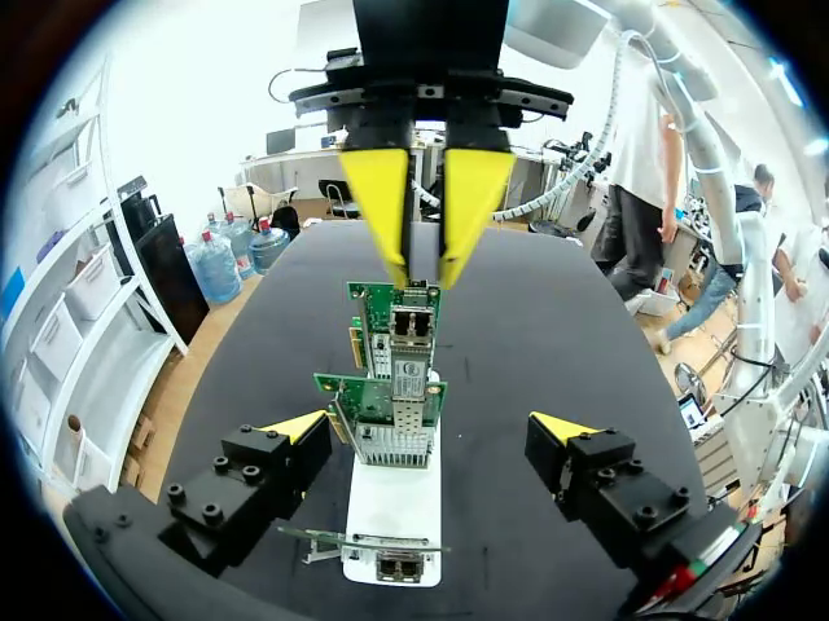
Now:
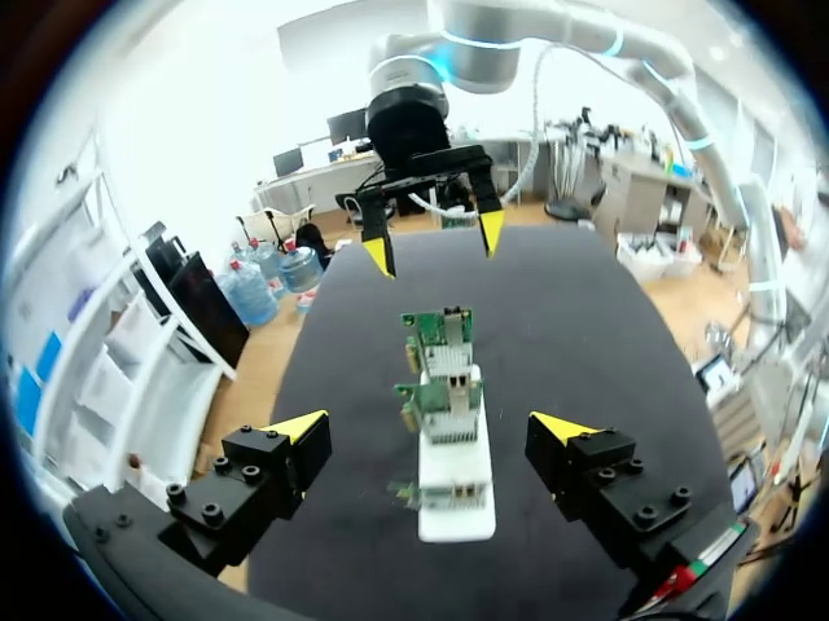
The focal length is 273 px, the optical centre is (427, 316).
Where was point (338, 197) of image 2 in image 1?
[322, 183]
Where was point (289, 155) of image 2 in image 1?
[282, 135]
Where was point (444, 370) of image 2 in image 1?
[395, 369]
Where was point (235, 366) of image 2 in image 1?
[188, 341]
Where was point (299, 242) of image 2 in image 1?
[275, 223]
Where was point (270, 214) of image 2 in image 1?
[251, 189]
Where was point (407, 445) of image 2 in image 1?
[339, 458]
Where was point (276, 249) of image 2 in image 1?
[251, 227]
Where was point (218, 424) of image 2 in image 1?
[161, 399]
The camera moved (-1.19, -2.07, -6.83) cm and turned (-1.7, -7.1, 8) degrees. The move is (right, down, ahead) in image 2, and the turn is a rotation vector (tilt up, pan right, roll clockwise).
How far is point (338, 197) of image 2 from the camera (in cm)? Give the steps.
In image 1: (322, 183)
Lens distortion: too large to triangulate
Estimated depth ~ 162.6 cm
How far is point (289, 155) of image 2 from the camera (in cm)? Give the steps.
In image 1: (282, 135)
Lens distortion: too large to triangulate
Estimated depth ~ 203.3 cm
